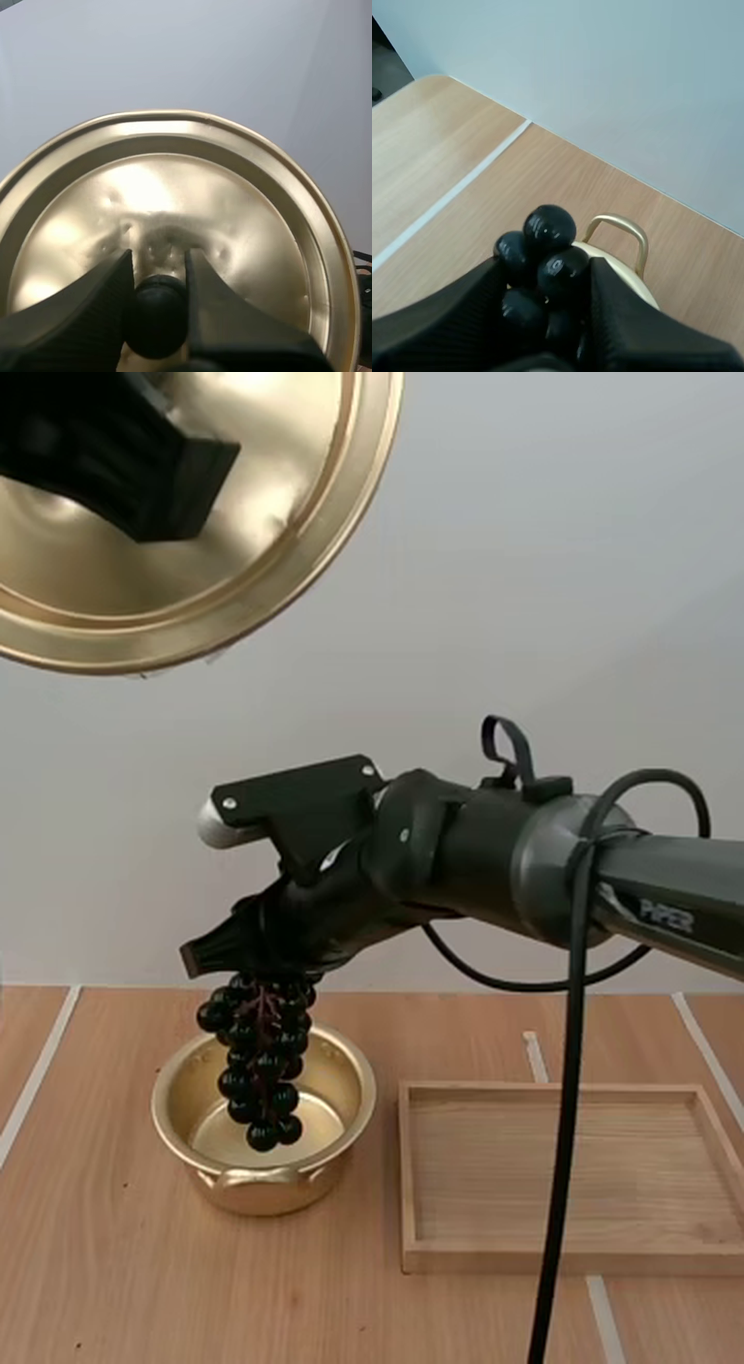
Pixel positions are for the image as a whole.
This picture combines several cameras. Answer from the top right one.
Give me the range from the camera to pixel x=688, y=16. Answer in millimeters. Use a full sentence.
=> Pixel x=688, y=16 lies at roughly 181 millimeters from the camera.
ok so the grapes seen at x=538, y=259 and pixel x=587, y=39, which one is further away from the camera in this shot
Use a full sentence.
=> Between the grapes seen at x=538, y=259 and pixel x=587, y=39, the more distant from the lens is pixel x=587, y=39.
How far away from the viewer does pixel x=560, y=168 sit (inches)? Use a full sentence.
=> The distance between the lens and pixel x=560, y=168 is 14.7 inches.
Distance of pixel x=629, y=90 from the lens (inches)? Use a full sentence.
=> The depth of pixel x=629, y=90 is 10.2 inches.
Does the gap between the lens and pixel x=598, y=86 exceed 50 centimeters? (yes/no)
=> no
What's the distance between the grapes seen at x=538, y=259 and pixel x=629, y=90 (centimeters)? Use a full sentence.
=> The grapes seen at x=538, y=259 and pixel x=629, y=90 are 19.2 centimeters apart.
